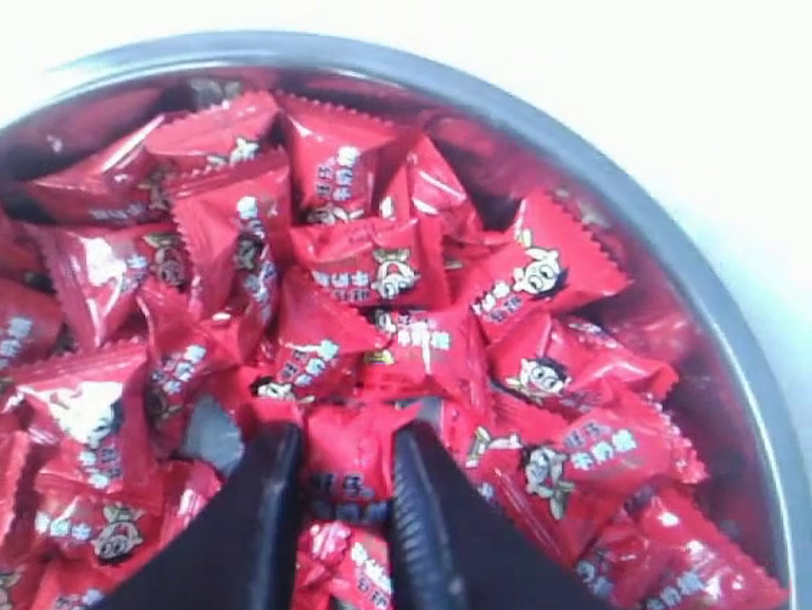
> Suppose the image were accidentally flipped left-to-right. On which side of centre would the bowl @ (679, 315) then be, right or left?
left
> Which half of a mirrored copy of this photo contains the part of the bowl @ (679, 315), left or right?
left
